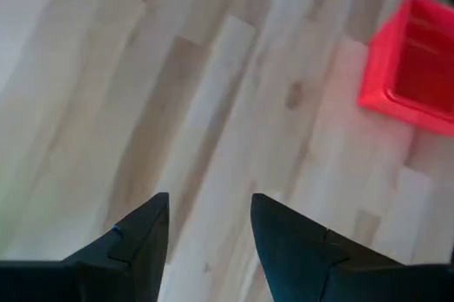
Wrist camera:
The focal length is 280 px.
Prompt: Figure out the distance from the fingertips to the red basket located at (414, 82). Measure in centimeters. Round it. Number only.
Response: 37

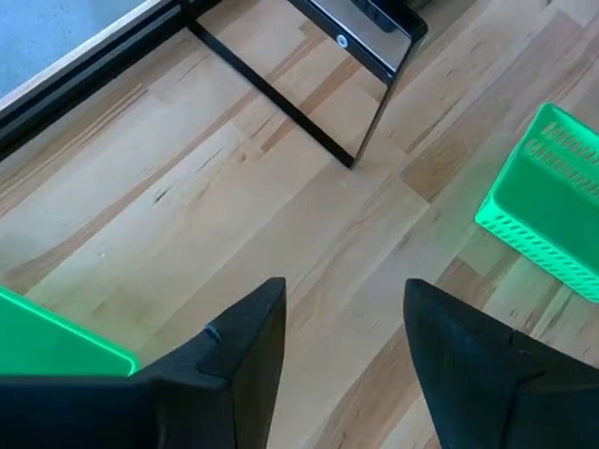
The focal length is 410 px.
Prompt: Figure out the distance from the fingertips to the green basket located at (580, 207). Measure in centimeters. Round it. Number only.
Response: 35

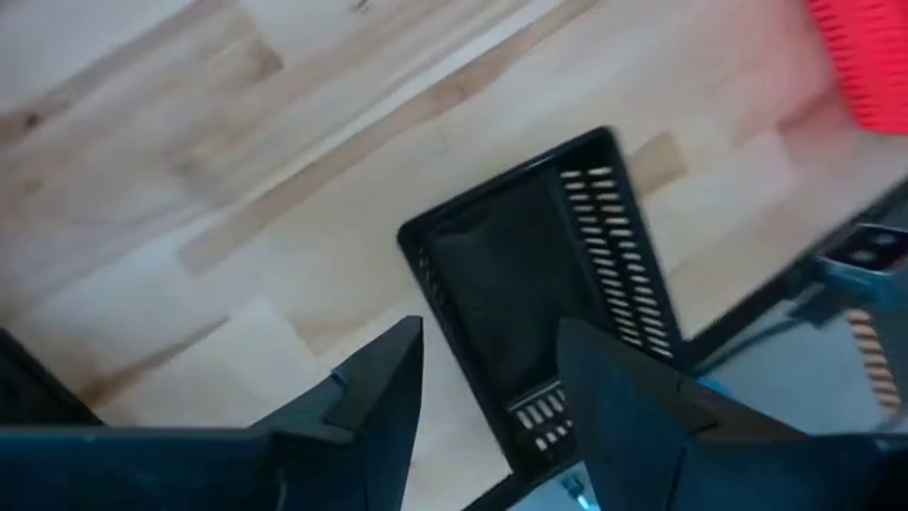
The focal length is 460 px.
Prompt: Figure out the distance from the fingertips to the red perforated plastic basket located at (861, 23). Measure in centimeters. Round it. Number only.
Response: 31

